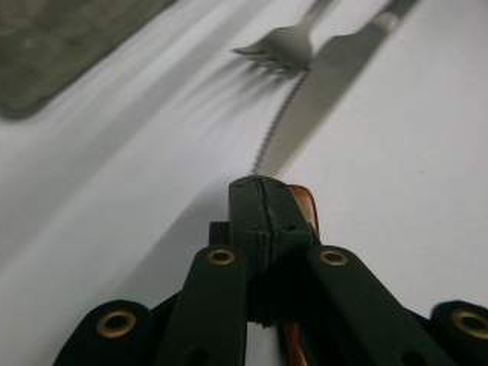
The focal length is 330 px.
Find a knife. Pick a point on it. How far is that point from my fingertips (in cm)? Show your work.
Where the fingertips would meet: at (255, 204), depth ≈ 11.4 cm
Knife: at (342, 57), depth ≈ 15.5 cm
Forward = object depth - fingertip depth = 15.5 - 11.4 = 4.1 cm
Right of the fingertips ≈ 4.4 cm
Down from the fingertips ≈ -6.7 cm
Distance = sqrt(forward^2 + right^2 + down^2) = sqrt(4.1^2 + 4.4^2 + (-6.7)^2) = 9.0 cm
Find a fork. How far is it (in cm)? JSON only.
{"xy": [282, 51], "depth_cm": 15.0}
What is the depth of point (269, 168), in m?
0.13
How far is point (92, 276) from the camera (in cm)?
10.1
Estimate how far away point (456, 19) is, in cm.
18.3
